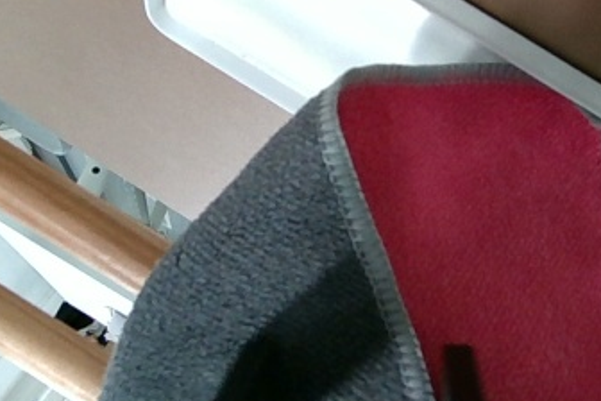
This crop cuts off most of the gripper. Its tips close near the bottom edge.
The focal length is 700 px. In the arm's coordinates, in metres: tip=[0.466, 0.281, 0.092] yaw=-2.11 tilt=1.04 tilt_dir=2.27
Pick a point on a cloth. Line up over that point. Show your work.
Cloth: pixel (431, 206)
Where the gripper would land: (355, 382)
Offset right in the image ≈ 0.000 m
Offset up in the image ≈ 0.024 m
Image right, in the arm's axes = (cos(yaw), sin(yaw)) = (cos(-2.11), sin(-2.11)) = (-0.513, -0.858)
Image up, in the arm's axes = (-sin(yaw), cos(yaw)) = (0.858, -0.513)
Move = offset right · image right + offset up · image up = 0.000 · (-0.513, -0.858) + 0.024 · (0.858, -0.513) = (0.021, -0.012) m
New position = tip + move = (0.466, 0.281) + (0.021, -0.012) = (0.487, 0.269) m
Distance to move = √(0.021² + (-0.012)²) = 0.024 m
Lined up to begin with (within 0.02 m)? 0.024 ≥ 0.02, so no
